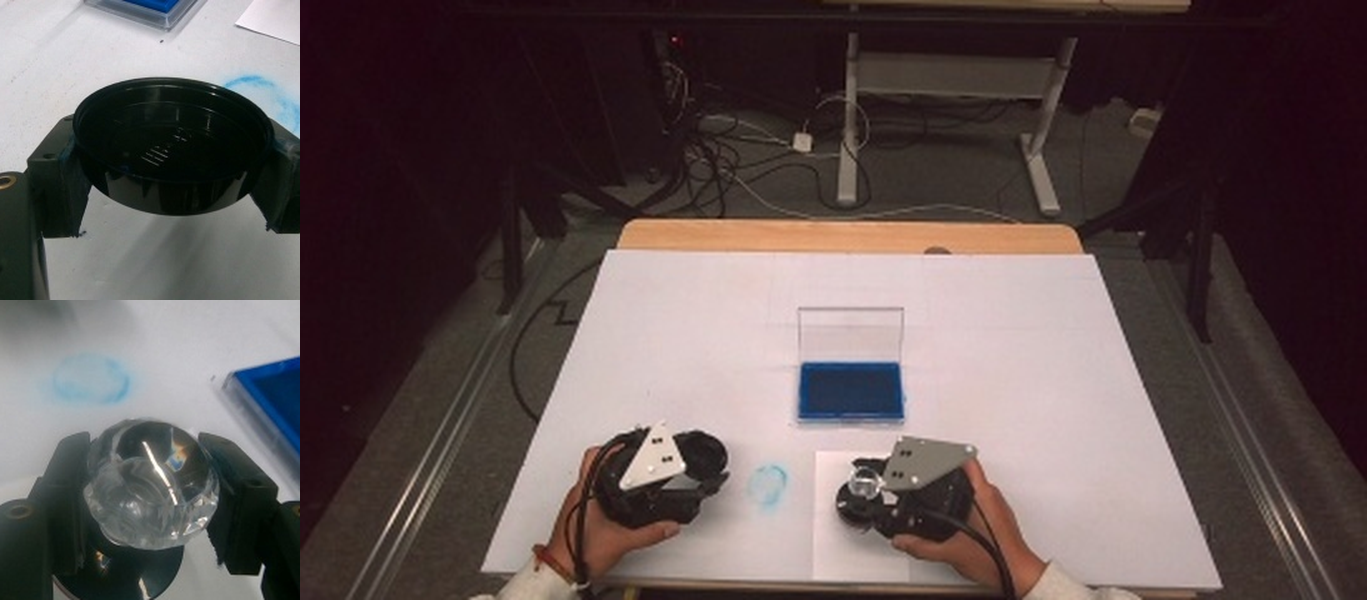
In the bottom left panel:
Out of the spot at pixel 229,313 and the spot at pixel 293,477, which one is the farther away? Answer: the spot at pixel 229,313
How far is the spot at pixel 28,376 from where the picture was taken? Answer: 197 mm
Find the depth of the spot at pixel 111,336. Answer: 232 mm
